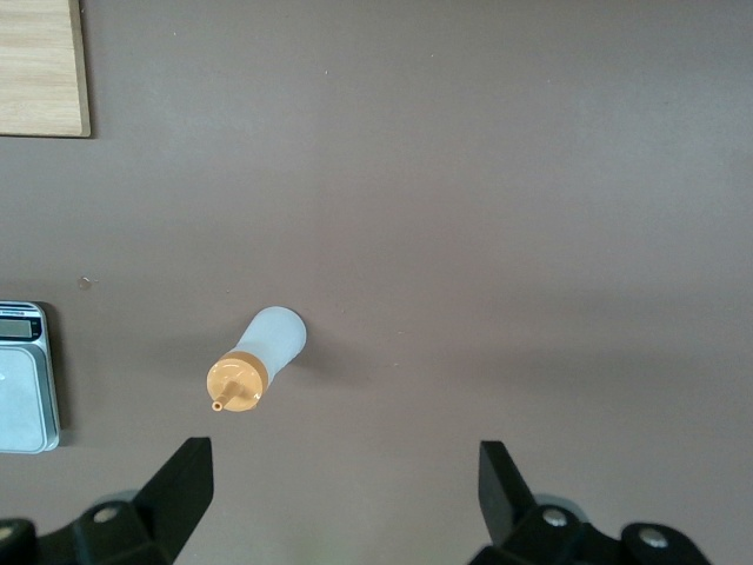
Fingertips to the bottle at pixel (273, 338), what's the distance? around 335 millimeters
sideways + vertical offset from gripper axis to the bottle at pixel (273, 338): 98 millimeters to the left, 35 millimeters down
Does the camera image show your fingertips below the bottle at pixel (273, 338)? yes
